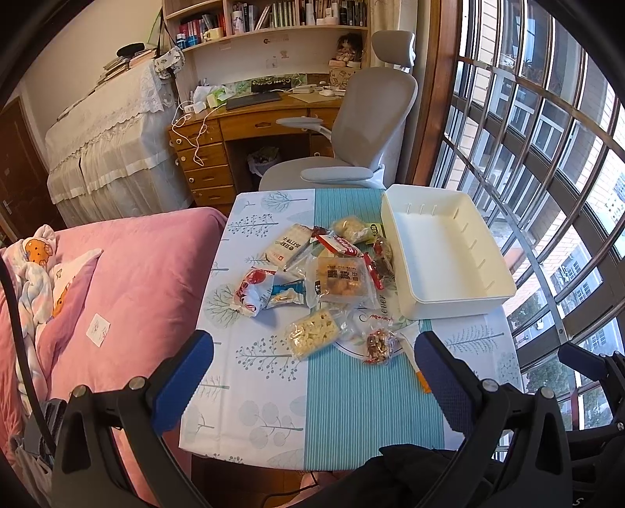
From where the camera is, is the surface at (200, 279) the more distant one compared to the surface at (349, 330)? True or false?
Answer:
true
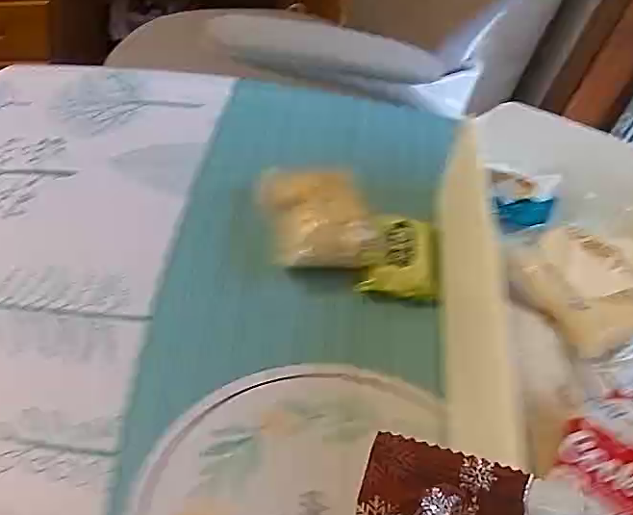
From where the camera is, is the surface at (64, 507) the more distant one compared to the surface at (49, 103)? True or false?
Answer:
false
